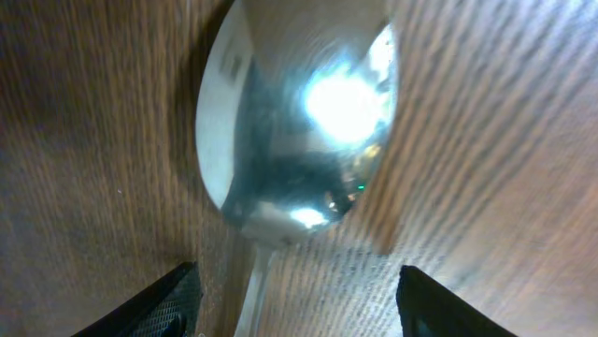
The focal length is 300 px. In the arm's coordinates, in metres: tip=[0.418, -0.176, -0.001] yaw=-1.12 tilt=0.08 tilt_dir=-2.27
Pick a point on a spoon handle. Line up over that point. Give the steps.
Spoon handle: at (248, 323)
Where the gripper would land: (295, 263)
Gap right in the picture ≈ -0.018 m
Gap up in the picture ≈ -0.031 m
Picture right, in the arm's axes = (cos(yaw), sin(yaw)) = (cos(-1.12), sin(-1.12)) = (0.436, -0.900)
Picture up, in the arm's axes = (-sin(yaw), cos(yaw)) = (0.900, 0.436)
Move = gap right × picture right + gap up × picture up = -0.018 × (0.436, -0.900) + (-0.031) × (0.900, 0.436) = (-0.036, 0.003) m
Target = tip + move = (0.418, -0.176) + (-0.036, 0.003) = (0.382, -0.173) m
Distance to move = √((-0.036)² + 0.003²) = 0.036 m
Lined up to begin with (within 0.02 m)? 0.036 ≥ 0.02, so no
